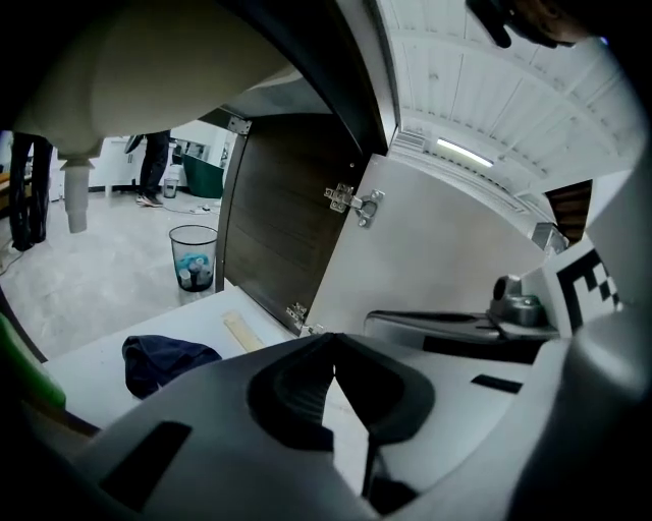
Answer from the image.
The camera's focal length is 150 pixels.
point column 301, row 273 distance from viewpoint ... 368 mm
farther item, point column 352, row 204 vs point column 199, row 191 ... point column 199, row 191
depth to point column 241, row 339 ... 371 mm
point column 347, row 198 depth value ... 275 mm
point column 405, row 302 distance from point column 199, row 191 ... 3209 mm
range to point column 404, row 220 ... 234 mm
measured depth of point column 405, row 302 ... 260 mm
